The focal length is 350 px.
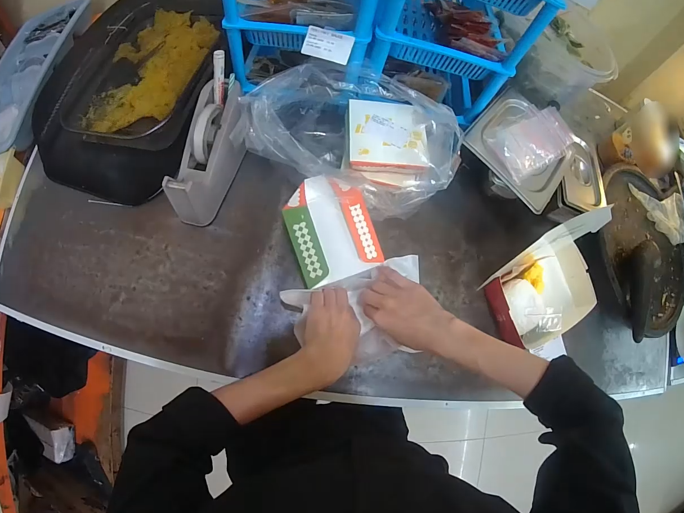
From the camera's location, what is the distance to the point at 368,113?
453 mm

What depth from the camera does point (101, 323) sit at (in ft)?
1.435

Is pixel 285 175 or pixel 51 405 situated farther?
pixel 51 405

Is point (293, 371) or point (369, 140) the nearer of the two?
point (293, 371)

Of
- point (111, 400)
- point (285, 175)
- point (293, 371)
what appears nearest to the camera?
point (293, 371)

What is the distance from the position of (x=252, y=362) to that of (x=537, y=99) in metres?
0.645

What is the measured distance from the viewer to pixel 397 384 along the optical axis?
472 millimetres

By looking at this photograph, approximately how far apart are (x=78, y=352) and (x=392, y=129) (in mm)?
1343

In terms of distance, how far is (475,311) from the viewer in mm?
513

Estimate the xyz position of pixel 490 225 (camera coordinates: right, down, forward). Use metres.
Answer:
(0.254, -0.053, 0.554)

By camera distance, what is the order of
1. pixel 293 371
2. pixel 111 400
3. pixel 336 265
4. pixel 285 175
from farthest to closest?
pixel 111 400, pixel 285 175, pixel 336 265, pixel 293 371

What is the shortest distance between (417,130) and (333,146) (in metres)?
0.142

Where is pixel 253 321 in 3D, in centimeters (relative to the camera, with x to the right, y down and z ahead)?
(-12.1, 8.9, 46.1)

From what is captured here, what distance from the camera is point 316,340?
363 mm

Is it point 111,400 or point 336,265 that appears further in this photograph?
point 111,400

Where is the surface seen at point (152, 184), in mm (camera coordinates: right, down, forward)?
(-303, -115, 488)

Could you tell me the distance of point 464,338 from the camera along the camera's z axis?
34.9 centimetres

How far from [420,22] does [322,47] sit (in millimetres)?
205

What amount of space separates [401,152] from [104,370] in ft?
4.148

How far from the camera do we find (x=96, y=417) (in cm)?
98.0

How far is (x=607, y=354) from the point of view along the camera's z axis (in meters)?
0.526

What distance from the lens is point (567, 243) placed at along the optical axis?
1.648ft

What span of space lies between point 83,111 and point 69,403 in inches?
46.63
